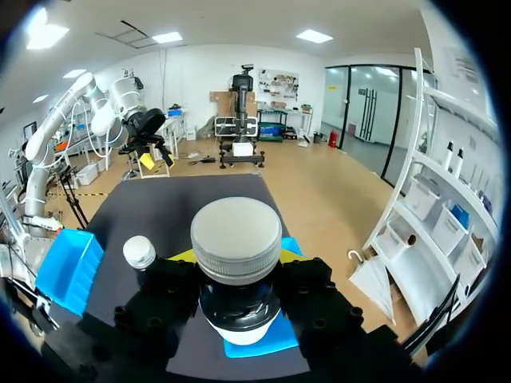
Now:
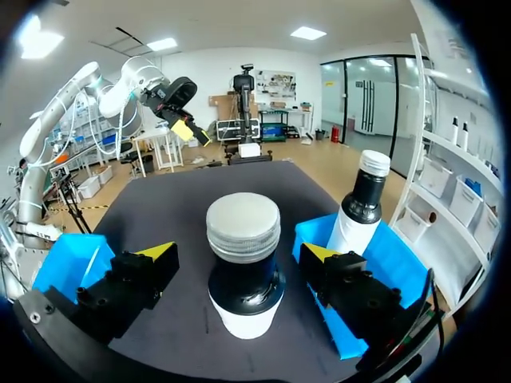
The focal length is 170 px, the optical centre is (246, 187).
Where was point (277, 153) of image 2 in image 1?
[271, 154]
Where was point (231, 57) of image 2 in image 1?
[235, 54]
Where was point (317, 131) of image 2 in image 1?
[315, 134]
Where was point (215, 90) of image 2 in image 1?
[218, 85]
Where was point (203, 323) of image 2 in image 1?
hidden
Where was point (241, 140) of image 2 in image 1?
[236, 139]
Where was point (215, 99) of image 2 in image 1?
[216, 94]
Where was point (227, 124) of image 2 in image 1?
[224, 121]
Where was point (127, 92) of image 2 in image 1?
[112, 115]
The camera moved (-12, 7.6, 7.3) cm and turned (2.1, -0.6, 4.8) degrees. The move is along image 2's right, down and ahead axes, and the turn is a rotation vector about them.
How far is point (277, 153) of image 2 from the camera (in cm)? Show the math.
In image 1: (271, 154)
Lens distortion: small
Corrected for the turn = (271, 154) rotated by (-2.1, 0.6, -4.8) degrees = (270, 158)
Parallax in x = 270 - 277 = -7 px, too small to triangulate
Depth by eye ≈ 307.6 cm
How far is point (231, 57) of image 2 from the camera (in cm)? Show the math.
In image 1: (235, 54)
Lens distortion: too large to triangulate
Depth by eye ≈ 322.3 cm
